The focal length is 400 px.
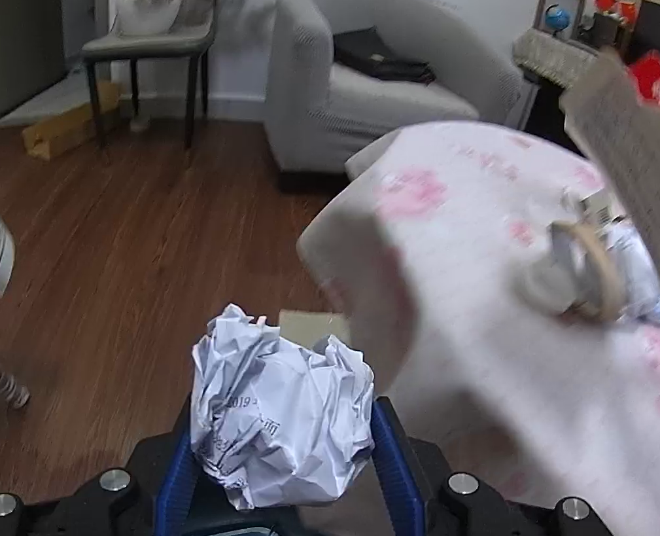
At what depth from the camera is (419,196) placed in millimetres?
244

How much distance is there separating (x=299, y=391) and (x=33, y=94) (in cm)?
269.7

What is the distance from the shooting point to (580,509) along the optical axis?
0.200 feet

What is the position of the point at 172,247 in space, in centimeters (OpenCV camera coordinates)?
(-38.9, -5.6, 94.5)

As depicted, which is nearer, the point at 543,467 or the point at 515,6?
the point at 543,467

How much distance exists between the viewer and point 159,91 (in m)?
1.505

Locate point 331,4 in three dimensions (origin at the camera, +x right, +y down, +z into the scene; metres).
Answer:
(0.033, -0.937, 1.210)

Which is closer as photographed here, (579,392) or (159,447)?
(159,447)

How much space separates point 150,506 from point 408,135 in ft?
1.057

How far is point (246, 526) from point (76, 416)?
1.178 feet

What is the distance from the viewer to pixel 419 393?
160mm

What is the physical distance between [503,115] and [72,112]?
5.267 ft

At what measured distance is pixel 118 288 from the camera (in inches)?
32.02

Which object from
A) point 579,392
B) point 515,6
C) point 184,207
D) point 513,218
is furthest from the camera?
point 515,6

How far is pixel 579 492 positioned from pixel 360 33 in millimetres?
1496

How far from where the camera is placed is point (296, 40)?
85.1cm

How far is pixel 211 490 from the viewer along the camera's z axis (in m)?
0.388

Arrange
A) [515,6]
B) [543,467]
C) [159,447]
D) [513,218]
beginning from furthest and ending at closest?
[515,6] > [513,218] > [543,467] > [159,447]

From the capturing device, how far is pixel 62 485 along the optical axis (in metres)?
0.470

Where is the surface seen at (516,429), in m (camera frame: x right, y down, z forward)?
(0.071, 0.058, 0.130)

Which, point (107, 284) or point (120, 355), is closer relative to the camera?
point (120, 355)

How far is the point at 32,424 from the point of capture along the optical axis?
529mm

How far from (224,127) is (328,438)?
1.628 m
